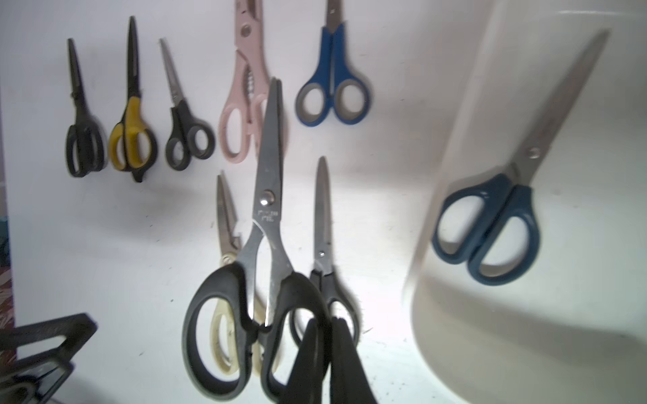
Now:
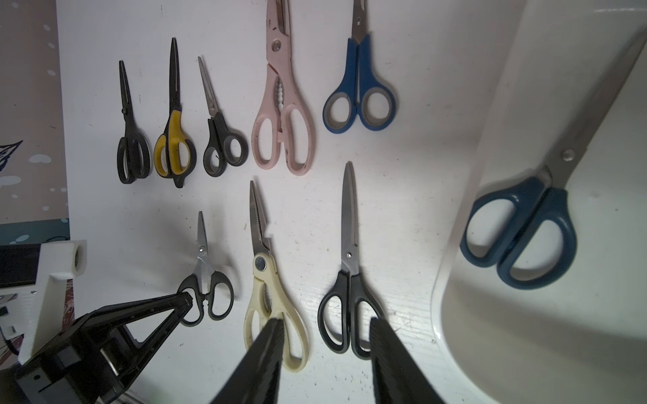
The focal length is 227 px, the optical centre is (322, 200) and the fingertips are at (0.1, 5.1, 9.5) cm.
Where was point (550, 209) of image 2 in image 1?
[517, 206]
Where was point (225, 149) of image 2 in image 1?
[189, 140]
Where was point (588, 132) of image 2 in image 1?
[551, 131]
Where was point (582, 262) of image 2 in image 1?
[546, 258]
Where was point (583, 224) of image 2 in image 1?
[547, 221]
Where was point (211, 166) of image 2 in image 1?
[174, 159]
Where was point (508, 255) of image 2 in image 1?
[477, 252]
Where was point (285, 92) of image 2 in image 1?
[255, 81]
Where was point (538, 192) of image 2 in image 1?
[506, 189]
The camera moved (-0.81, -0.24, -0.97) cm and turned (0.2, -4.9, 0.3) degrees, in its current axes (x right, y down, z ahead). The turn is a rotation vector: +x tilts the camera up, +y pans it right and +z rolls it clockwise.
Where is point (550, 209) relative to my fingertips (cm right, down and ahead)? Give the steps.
Match in image 1: (517, 206)
Lens distortion: small
Without the rotation = (517, 206) rotated by (-0.2, 4.9, -0.3) degrees = (554, 206)
Shift in x = 554 − 550 = 4 px, too small to triangulate
Estimated depth ≈ 15.2 cm
Right of the camera = (x − centre x) × depth ÷ focal length = (550 − 322) × 15.2 ÷ 227 = 15.3 cm
Down from the camera = (y − centre y) × depth ÷ focal length = (209 − 200) × 15.2 ÷ 227 = 0.6 cm
Offset = (right, down, depth) − fingertips = (15.3, 0.6, 15.2) − (0.1, 5.1, 9.5) = (15.2, -4.5, 5.7) cm
Would closing now pinch that exact spot? no
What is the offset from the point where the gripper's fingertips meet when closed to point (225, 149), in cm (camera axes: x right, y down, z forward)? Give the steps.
Match in image 1: (189, 140)
Lens distortion: small
Without the rotation = (189, 140) rotated by (-0.2, 4.9, -0.3) degrees = (214, 144)
Shift in x = 214 − 225 = -11 px
Pixels from centre = 214 − 322 = -108 px
Depth = (focal length × move right − pixels from centre × move ahead) ÷ shift = (227 × (-0.81) − (-108) × (-0.97)) ÷ (-11) = (-183.87 − 104.76) ÷ (-11) = -288.63 ÷ (-11) = 26.2 cm
Right of the camera ≈ -11.3 cm
Down from the camera ≈ -5.6 cm
Offset = (right, down, depth) − fingertips = (-11.3, -5.6, 26.2) − (0.1, 5.1, 9.5) = (-11.4, -10.7, 16.7) cm
Would closing now pinch that exact spot? no
